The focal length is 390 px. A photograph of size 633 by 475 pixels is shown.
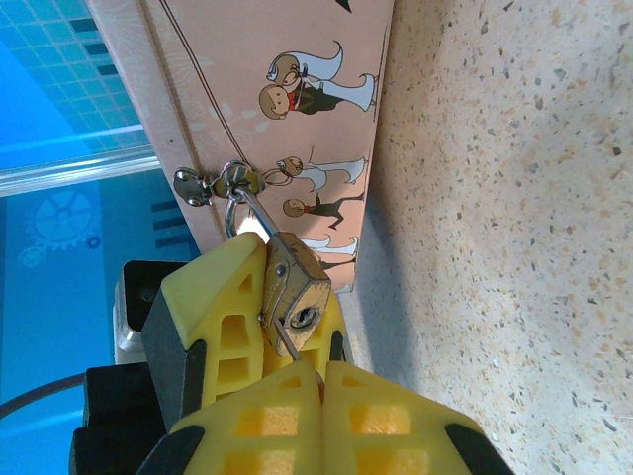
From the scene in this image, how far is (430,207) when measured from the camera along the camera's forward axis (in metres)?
0.189

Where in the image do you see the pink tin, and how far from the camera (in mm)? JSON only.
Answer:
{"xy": [247, 40], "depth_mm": 124}

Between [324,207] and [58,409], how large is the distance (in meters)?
0.756

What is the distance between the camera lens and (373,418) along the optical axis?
72 mm

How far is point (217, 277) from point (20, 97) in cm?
80.2

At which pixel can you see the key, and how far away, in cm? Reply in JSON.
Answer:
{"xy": [288, 339], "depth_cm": 11.6}

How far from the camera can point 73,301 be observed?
76.7cm

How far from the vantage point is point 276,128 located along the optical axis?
150 mm

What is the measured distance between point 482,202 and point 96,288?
0.822 meters

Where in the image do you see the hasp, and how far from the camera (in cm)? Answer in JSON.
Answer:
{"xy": [213, 183], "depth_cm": 15.9}

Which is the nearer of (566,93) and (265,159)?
(566,93)

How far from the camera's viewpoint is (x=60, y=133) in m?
0.777

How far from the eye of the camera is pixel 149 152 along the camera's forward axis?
86.5cm

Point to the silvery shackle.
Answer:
(247, 213)

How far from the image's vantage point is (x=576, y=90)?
0.096m

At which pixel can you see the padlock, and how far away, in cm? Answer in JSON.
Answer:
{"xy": [295, 282], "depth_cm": 11.1}

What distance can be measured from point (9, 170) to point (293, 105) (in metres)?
0.956

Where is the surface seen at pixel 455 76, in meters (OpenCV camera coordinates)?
(0.052, -0.062, 0.145)

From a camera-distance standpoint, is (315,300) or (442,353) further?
(442,353)

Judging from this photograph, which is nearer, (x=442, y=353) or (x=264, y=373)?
(x=264, y=373)

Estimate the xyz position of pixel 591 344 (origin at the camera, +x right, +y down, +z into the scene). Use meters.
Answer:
(0.077, 0.029, 0.108)

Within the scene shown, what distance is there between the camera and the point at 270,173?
0.539ft
